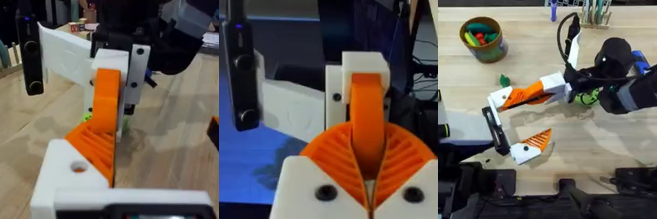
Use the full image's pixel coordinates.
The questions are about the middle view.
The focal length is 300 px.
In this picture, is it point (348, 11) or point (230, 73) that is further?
point (348, 11)

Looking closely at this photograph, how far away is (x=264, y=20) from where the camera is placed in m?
3.580

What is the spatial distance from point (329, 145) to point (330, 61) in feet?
6.590

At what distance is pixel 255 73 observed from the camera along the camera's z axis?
34.0 cm

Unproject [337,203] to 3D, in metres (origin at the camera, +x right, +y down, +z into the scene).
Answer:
(0.004, 0.041, 0.132)

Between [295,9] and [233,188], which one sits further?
[295,9]

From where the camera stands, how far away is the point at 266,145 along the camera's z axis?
8.887 ft

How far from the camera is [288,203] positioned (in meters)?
0.132

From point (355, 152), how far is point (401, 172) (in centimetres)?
3.2

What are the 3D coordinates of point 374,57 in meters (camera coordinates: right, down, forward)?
(0.036, -0.040, 0.232)

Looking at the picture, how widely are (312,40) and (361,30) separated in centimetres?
227.9

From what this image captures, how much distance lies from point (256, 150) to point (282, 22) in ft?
5.282

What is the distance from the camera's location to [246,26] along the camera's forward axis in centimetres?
32.8

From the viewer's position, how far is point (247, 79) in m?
0.340

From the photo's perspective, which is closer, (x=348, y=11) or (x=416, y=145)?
(x=416, y=145)

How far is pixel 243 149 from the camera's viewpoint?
8.855ft

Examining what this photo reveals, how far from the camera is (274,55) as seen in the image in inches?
128.87
